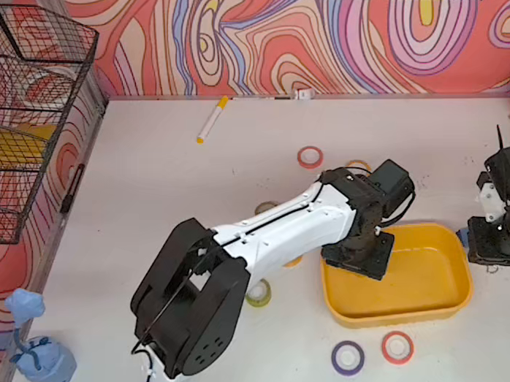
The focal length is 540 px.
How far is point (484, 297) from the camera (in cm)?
92.7
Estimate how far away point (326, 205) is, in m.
0.618
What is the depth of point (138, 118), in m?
1.259
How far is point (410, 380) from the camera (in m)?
0.844
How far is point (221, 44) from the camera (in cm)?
116.2
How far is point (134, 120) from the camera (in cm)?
125.1
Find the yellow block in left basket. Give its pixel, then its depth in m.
(9, 144), 0.724 m
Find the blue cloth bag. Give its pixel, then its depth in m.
(50, 364), 0.785 m
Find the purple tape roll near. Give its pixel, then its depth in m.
(347, 358), 0.857 m
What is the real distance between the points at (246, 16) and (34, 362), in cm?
71.7
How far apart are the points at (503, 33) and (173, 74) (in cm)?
73.3
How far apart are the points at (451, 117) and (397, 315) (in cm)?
50.2
